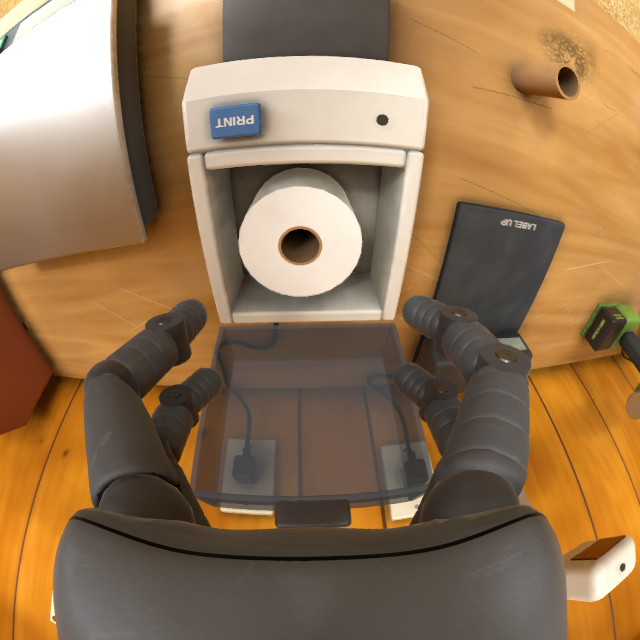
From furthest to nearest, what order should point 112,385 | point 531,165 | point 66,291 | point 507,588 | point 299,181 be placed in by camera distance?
1. point 66,291
2. point 531,165
3. point 299,181
4. point 112,385
5. point 507,588

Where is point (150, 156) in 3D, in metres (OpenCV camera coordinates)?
(-0.152, -0.147, 0.202)

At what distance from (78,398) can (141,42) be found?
545 millimetres

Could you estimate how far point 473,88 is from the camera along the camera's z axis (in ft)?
0.56

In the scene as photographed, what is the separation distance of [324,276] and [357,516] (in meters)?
0.28

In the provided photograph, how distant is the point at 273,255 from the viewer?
7.66 inches

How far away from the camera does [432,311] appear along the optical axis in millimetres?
112

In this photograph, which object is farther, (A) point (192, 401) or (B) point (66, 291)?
(B) point (66, 291)

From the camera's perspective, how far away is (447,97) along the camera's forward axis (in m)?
0.18

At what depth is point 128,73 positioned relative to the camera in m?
0.13

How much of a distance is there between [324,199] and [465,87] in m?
0.18

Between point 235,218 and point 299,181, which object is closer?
point 299,181

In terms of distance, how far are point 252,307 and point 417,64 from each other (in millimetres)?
251

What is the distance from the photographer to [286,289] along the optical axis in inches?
8.41

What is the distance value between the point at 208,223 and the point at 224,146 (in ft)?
0.18

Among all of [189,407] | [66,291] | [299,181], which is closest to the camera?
[189,407]

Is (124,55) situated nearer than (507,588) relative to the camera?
No

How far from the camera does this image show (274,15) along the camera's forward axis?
121mm

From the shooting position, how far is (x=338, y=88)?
0.13 meters

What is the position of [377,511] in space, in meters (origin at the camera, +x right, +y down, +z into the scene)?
(0.070, 0.234, 0.297)

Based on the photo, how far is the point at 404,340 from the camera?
1.206ft

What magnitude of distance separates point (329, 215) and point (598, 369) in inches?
28.19

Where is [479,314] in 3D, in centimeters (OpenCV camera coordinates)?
(20.2, -0.7, 33.0)
